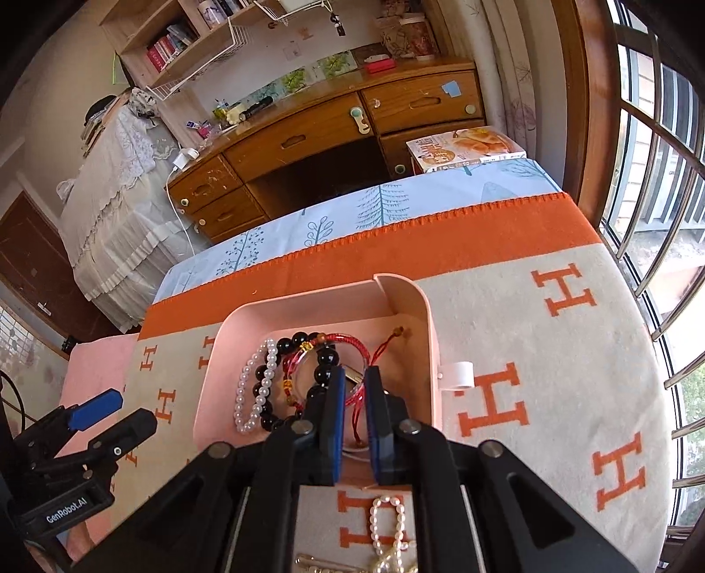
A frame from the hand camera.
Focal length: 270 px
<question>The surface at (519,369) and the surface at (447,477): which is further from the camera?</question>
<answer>The surface at (519,369)</answer>
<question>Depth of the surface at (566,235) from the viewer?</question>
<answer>7.3 in</answer>
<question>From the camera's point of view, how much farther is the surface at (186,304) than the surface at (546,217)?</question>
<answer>5.8 in</answer>
